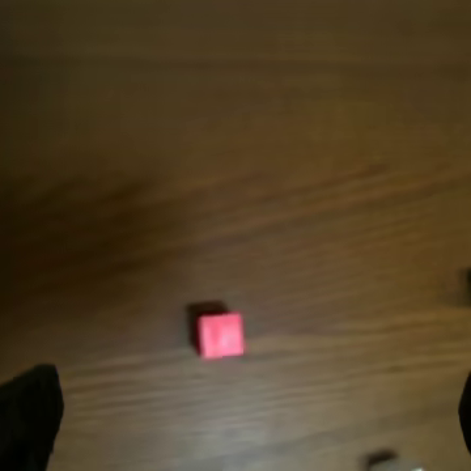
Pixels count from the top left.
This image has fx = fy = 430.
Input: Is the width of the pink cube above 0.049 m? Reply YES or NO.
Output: NO
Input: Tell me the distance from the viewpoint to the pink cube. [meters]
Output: about 0.270 m
